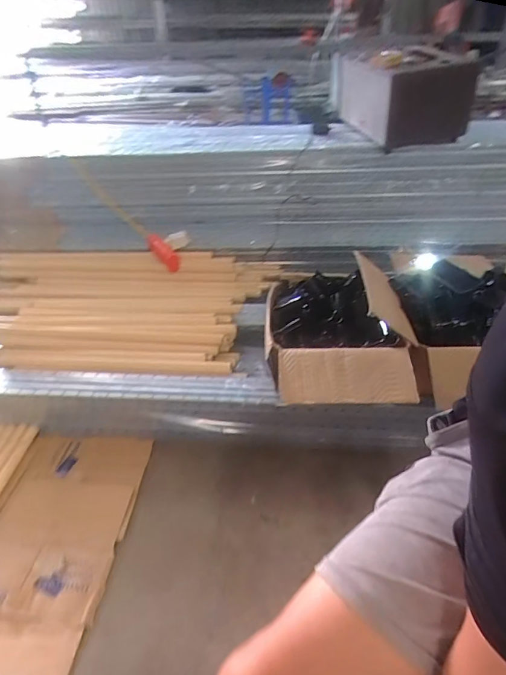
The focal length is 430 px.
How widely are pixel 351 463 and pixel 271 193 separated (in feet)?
3.01

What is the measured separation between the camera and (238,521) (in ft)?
2.94

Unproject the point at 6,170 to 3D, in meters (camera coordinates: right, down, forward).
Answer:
(-0.773, -0.523, 1.357)

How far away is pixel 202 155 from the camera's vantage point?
1.40 metres

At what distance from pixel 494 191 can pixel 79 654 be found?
1623 mm

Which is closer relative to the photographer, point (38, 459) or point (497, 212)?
point (38, 459)

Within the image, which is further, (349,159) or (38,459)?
(349,159)

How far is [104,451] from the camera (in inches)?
41.02

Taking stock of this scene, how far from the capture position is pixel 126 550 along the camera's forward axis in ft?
2.80

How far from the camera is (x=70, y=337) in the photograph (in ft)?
3.63

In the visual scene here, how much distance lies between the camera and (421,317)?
3.179ft

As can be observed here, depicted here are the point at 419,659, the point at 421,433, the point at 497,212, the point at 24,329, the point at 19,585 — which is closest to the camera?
the point at 419,659

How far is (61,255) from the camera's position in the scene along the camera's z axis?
1.38 metres

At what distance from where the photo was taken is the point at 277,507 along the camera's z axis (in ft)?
3.02

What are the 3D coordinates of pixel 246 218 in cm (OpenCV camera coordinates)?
(-2.2, -40.9, 149.3)

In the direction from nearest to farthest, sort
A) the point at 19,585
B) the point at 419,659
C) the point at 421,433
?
the point at 419,659
the point at 19,585
the point at 421,433

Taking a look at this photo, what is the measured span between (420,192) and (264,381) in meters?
0.90

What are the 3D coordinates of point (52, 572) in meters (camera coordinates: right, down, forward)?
(-0.381, 0.447, 0.825)

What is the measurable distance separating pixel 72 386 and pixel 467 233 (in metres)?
1.26

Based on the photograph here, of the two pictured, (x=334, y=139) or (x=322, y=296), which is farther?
(x=334, y=139)

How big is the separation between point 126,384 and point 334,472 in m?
0.53

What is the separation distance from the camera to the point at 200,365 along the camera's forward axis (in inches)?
41.52

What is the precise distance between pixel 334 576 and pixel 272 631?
7.1cm
